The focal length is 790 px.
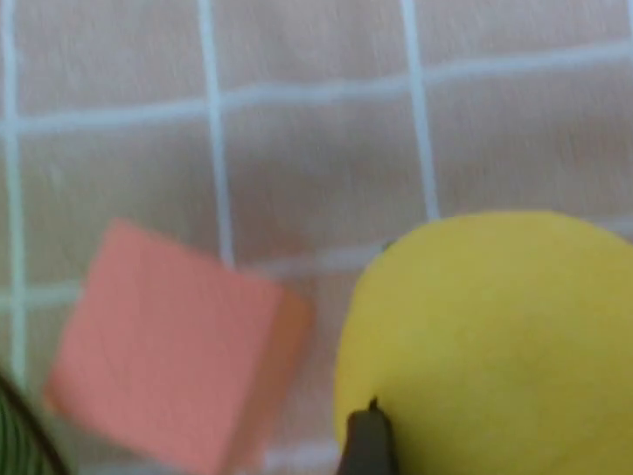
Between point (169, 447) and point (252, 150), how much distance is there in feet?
0.251

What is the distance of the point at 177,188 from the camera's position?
19.4cm

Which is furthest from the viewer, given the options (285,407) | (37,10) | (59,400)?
(37,10)

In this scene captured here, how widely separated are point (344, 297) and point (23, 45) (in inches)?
4.20

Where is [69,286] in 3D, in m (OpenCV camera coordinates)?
(-0.060, 0.012, 0.192)

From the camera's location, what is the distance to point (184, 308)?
15.4cm

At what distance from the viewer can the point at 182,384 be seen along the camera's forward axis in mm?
150

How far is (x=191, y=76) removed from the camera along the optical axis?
199 millimetres

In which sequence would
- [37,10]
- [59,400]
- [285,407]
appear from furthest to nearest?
[37,10] > [285,407] > [59,400]

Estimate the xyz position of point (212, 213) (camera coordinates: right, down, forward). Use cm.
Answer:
(-2.5, -0.6, 19.1)

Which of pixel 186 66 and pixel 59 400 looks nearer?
pixel 59 400

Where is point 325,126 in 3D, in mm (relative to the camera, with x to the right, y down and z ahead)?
(2, -26, 191)

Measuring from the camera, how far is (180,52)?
0.201 meters

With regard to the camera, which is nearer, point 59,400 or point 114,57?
point 59,400

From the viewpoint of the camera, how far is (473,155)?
0.184m

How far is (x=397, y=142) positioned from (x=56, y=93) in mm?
88

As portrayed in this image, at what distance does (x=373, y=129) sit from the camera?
0.189 meters

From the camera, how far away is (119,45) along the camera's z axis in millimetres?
203

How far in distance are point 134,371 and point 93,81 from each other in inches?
3.37

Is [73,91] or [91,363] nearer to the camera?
[91,363]

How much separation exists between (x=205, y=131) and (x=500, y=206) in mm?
73

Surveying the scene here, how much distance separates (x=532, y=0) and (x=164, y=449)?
0.132 metres

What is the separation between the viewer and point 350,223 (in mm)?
184
